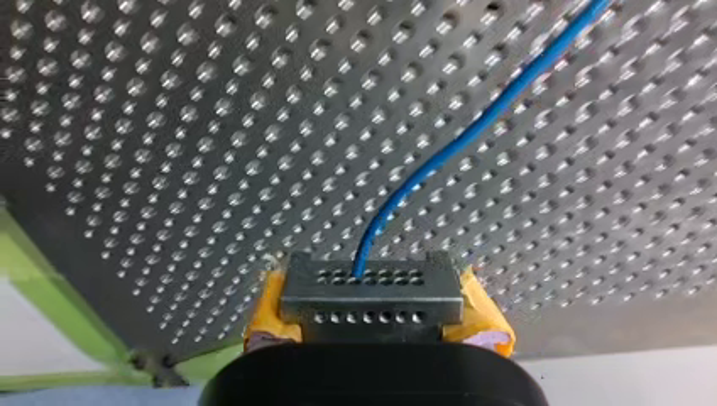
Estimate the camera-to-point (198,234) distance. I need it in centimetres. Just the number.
33.6

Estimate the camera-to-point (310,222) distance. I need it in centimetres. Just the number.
32.2

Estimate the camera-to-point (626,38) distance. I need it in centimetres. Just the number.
23.1

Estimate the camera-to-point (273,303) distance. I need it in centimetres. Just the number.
12.1

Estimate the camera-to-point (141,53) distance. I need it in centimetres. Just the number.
25.3

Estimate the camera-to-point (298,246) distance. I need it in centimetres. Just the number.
33.6

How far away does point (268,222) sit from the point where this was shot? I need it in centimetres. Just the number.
32.4

